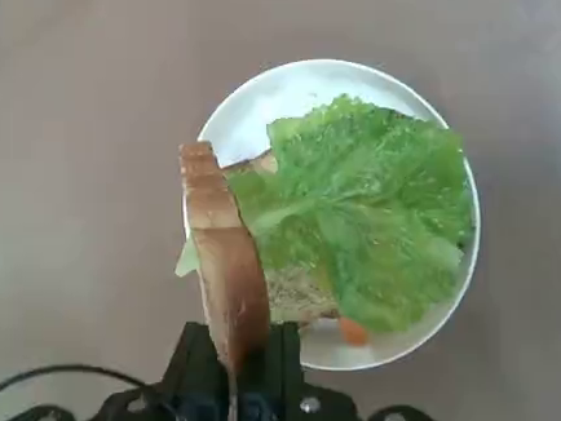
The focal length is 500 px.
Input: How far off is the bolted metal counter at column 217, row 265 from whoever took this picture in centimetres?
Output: not found
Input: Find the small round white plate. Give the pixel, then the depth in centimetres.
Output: column 244, row 114, 31.5 centimetres
